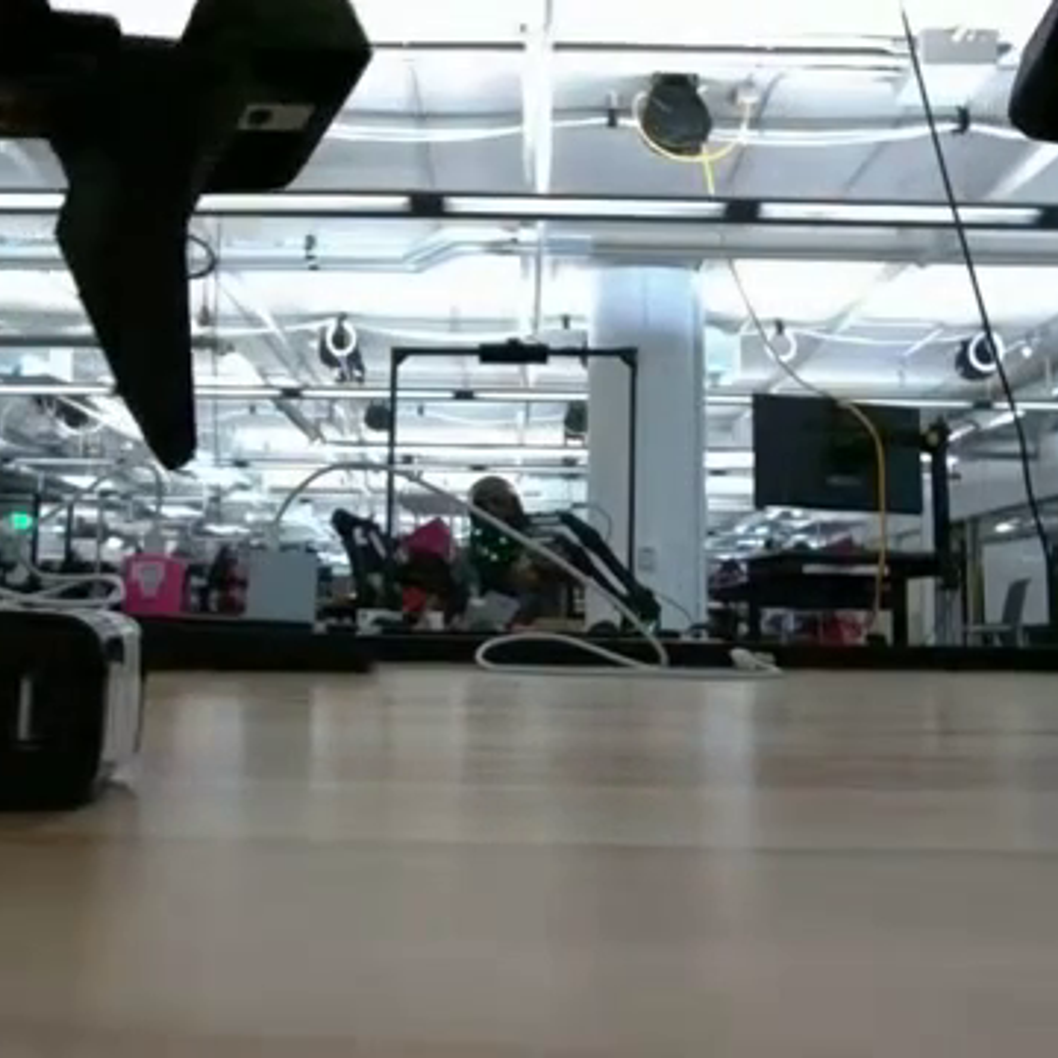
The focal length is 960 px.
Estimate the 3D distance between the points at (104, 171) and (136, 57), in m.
0.024
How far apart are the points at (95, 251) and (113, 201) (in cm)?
1.7
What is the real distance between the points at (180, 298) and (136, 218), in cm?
1.7
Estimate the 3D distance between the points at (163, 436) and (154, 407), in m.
0.006
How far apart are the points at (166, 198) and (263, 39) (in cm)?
4.1
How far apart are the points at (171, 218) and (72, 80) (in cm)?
3.8
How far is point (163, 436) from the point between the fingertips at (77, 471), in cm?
2.0
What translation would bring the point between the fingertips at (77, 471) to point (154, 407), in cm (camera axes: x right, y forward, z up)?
0.9, 1.4, 1.4
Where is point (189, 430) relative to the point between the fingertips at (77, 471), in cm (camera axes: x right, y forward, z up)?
1.8, 1.0, 0.9
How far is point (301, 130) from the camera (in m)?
0.241
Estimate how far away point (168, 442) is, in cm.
19.2
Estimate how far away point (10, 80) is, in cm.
19.4
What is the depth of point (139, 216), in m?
0.189
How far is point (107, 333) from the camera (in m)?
0.207
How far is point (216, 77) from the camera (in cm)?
19.3
